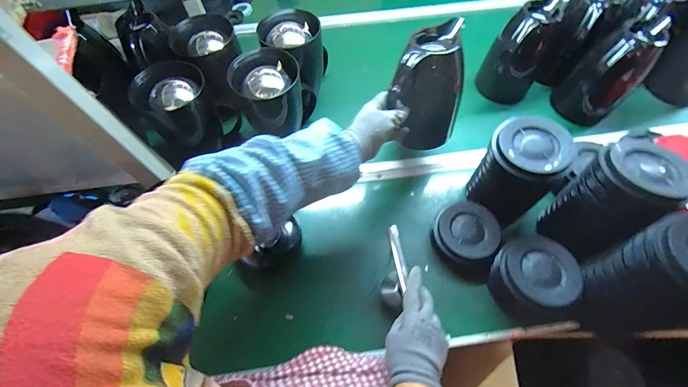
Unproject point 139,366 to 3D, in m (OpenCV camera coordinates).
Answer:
(-0.139, 0.117, 0.203)

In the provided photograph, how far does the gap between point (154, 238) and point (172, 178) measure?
102mm

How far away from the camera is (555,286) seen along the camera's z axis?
0.470 m

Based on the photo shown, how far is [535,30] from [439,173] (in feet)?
1.118

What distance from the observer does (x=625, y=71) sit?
608 millimetres

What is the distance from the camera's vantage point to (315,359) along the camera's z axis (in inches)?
17.92

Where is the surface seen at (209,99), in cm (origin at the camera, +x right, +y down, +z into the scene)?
(-27.0, -18.8, 60.2)

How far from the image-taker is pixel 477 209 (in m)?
0.572

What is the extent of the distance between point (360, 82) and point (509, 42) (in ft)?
1.599

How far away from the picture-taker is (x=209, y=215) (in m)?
0.301

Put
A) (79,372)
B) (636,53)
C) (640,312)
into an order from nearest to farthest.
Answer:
1. (79,372)
2. (640,312)
3. (636,53)

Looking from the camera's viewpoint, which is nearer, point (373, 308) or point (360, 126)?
point (360, 126)

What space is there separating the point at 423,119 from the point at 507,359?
0.447m

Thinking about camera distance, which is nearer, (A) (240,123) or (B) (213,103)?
(B) (213,103)

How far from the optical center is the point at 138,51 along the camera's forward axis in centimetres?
60.6

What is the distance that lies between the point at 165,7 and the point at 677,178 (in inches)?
43.07

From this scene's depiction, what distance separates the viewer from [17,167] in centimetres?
49.3

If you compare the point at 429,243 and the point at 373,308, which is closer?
the point at 373,308

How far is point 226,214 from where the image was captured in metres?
0.316

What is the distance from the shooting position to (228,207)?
12.50 inches

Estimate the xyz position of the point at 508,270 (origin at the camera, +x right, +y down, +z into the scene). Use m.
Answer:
(0.268, 0.126, 0.490)

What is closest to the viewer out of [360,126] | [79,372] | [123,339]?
[79,372]

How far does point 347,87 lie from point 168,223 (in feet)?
2.780
